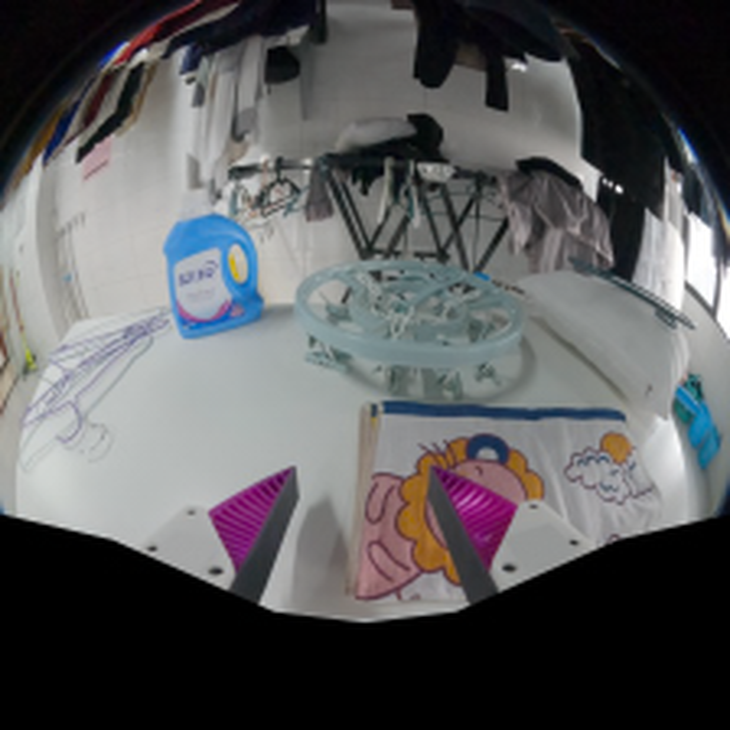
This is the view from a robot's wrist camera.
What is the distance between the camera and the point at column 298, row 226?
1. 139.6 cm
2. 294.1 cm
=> 1
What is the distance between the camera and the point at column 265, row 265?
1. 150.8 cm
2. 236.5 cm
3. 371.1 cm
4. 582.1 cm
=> 1
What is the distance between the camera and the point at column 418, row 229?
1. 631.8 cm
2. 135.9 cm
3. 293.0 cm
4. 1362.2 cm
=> 2
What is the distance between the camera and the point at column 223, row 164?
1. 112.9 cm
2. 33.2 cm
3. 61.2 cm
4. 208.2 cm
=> 3
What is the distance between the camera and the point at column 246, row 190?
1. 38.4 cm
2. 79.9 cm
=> 2
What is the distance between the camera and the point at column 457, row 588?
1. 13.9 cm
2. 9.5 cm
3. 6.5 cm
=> 1
